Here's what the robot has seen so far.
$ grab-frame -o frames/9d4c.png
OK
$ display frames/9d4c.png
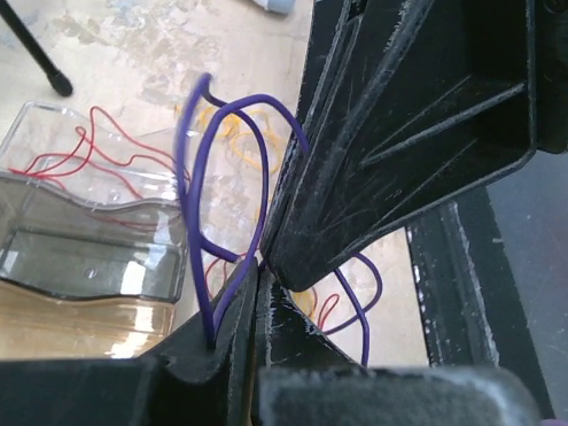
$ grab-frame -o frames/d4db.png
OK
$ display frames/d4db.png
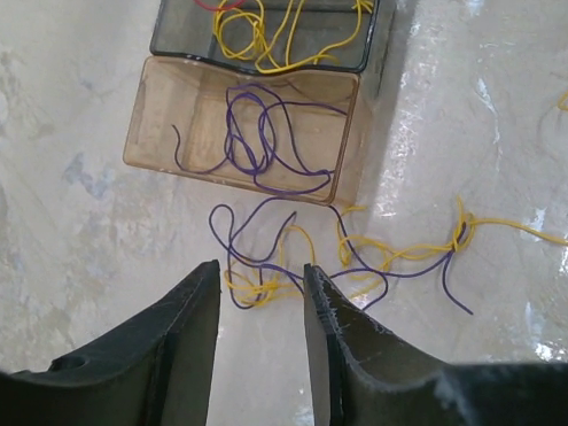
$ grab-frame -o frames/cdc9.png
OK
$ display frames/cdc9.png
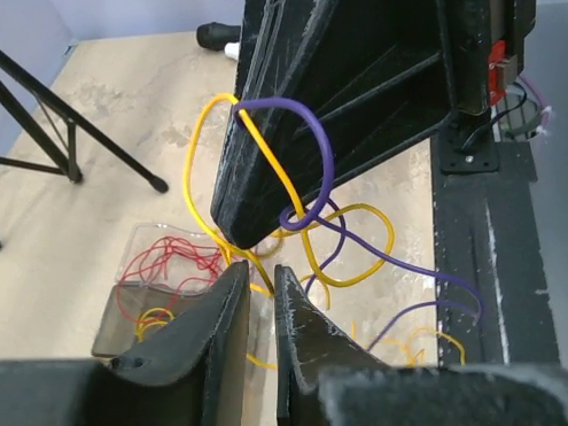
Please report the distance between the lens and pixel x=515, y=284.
roughly 475 mm

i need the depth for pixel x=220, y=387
roughly 84 mm

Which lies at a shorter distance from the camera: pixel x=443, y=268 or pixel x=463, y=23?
pixel x=463, y=23

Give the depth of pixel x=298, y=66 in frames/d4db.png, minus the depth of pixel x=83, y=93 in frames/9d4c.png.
-197 mm

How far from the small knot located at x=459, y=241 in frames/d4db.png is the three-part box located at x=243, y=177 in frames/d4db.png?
roughly 167 mm

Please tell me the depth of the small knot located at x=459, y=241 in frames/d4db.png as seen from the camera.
roughly 295 mm

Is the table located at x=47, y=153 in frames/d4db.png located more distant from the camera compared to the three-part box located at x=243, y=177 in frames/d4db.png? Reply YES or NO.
YES

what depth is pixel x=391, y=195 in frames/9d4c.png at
roughly 121 mm

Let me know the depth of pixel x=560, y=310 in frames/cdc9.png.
roughly 451 mm

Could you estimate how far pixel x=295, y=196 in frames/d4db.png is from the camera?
roughly 339 mm

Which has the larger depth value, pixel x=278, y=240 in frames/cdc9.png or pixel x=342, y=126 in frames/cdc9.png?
pixel x=278, y=240 in frames/cdc9.png

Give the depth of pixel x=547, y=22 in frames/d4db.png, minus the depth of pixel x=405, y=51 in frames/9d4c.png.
189 mm

